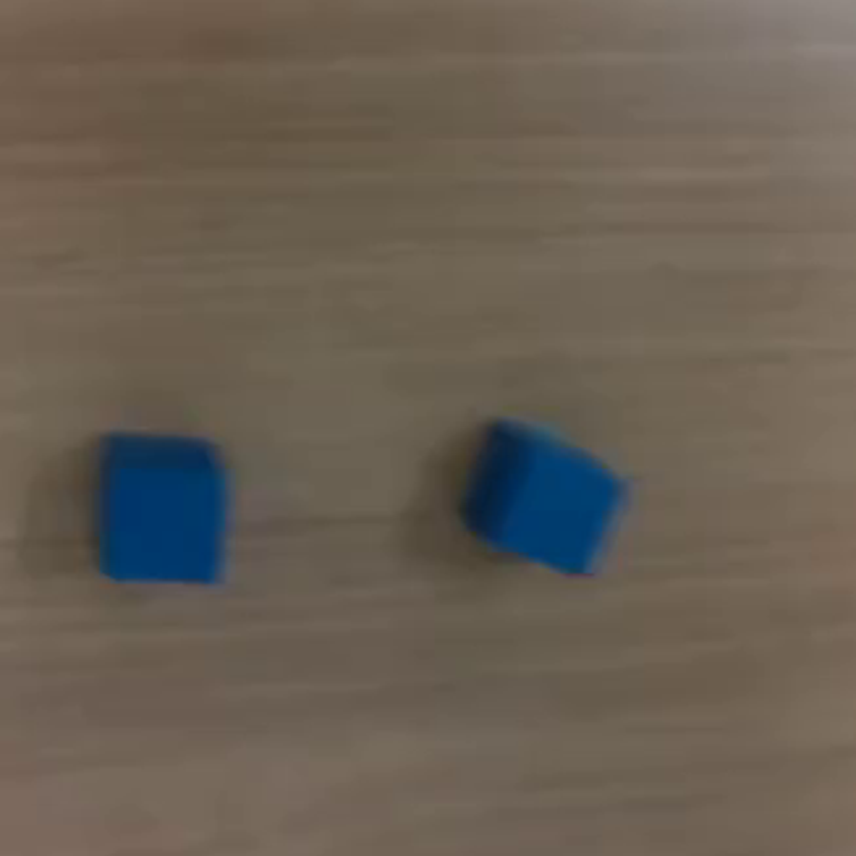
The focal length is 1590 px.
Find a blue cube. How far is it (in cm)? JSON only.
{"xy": [545, 503], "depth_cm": 35.8}
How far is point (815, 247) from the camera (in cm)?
38.3
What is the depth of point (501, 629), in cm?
38.9
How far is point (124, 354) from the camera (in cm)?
35.5
